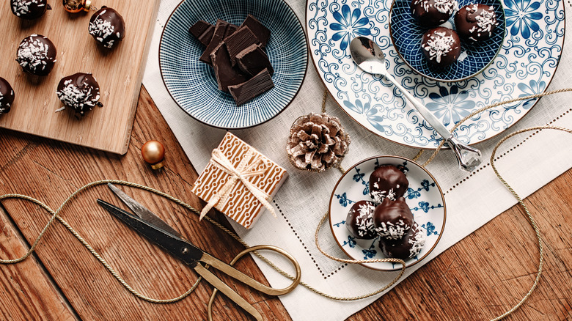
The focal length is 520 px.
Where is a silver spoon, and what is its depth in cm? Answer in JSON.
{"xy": [378, 66], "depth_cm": 41.1}
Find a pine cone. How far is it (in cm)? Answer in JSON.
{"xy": [317, 142], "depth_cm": 37.7}
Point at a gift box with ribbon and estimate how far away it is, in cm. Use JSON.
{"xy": [239, 182], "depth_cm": 39.1}
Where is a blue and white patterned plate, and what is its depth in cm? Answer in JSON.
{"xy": [414, 197], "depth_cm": 40.8}
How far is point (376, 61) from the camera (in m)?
0.410
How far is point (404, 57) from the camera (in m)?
0.411
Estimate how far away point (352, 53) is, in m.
0.411
